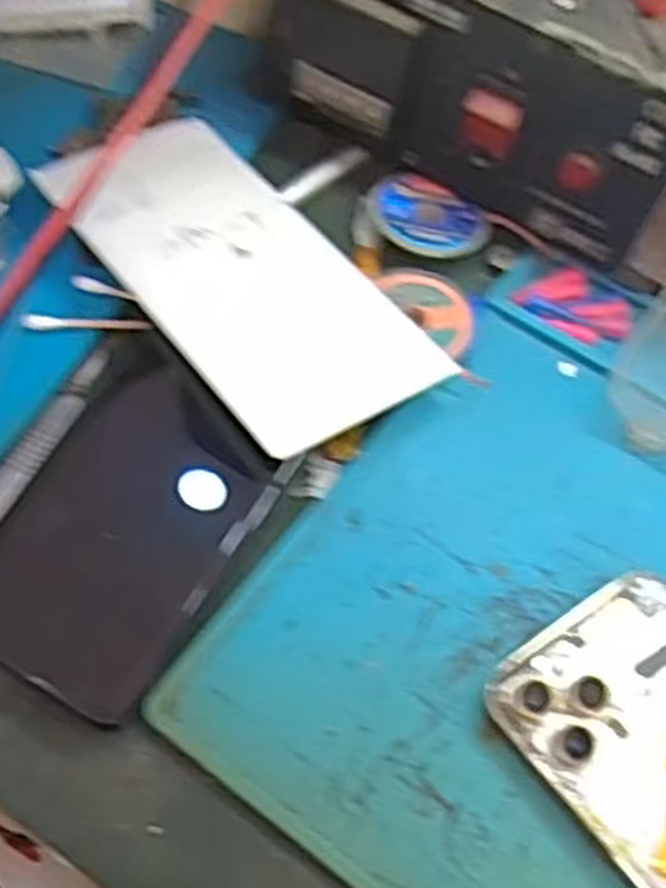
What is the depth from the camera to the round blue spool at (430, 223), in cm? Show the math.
Edges: (369, 192), (483, 249)
True span across the view ≈ 5.0 cm
Span in pixels = sqrt((483 - 369)^2 + (249 - 192)^2) = 127 px
Focal length ≈ 970 px
Depth = focal length * true span / span in pixels = 970 * 5.0 / 127 = 38.2 cm
